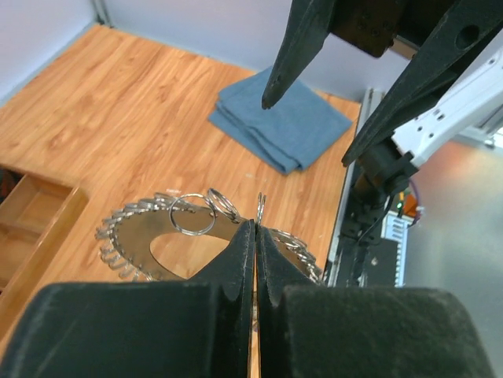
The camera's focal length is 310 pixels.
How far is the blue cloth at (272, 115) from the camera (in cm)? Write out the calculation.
Real span: about 24.9 cm
Edge pixels: (232, 85), (323, 152)
Apparent span = sqrt((323 - 232)^2 + (152 - 85)^2) = 113 px
Depth = focal length * real span / apparent span = 310 * 24.9 / 113 = 68.3 cm
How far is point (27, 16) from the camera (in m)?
0.641
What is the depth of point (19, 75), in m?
0.662
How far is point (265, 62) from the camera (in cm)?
78.7
